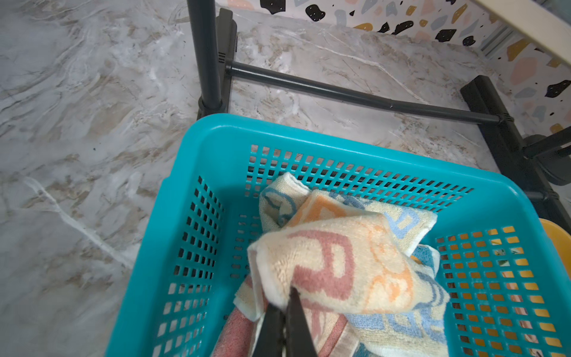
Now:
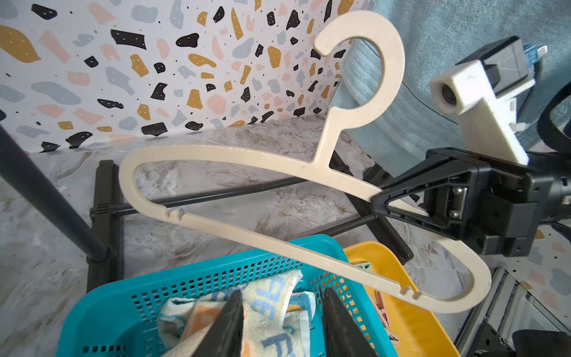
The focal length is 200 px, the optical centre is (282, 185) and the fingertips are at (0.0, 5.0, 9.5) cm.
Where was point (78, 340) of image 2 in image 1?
[197, 162]
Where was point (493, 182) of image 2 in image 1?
out of view
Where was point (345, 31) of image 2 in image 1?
out of view
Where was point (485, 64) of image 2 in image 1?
out of view
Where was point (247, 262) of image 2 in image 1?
[394, 167]
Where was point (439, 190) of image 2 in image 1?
out of view
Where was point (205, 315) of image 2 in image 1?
[325, 209]
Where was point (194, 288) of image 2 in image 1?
[313, 174]
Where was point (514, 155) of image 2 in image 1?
out of view
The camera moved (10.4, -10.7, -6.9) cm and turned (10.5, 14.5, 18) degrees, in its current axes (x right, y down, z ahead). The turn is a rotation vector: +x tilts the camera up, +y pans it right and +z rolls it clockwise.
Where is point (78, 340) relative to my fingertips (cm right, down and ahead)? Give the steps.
In image 1: (197, 162)
Lens distortion: small, but non-square pixels can throw off triangulation
Depth by eye ≈ 19.7 cm
Right of the camera ≈ -20.2 cm
Down from the camera ≈ 14.3 cm
Offset = (right, down, depth) − fingertips = (-20.2, 14.3, 19.7) − (0.0, 5.0, 9.5) = (-20.2, 9.3, 10.2) cm
Is that point where the fingertips would close? no
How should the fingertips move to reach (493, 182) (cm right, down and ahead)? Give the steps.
In image 1: out of view, so can't triangulate
Depth by eye ≈ 15.6 cm
Right of the camera = (x − centre x) × depth ÷ focal length = (493 − 282) × 15.6 ÷ 200 = 16.5 cm
Down from the camera = (y − centre y) × depth ÷ focal length = (182 − 185) × 15.6 ÷ 200 = -0.2 cm
Offset = (right, down, depth) − fingertips = (16.5, -0.2, 15.6) − (0.0, 5.0, 9.5) = (16.5, -5.2, 6.1) cm
Is that point where the fingertips would close? no
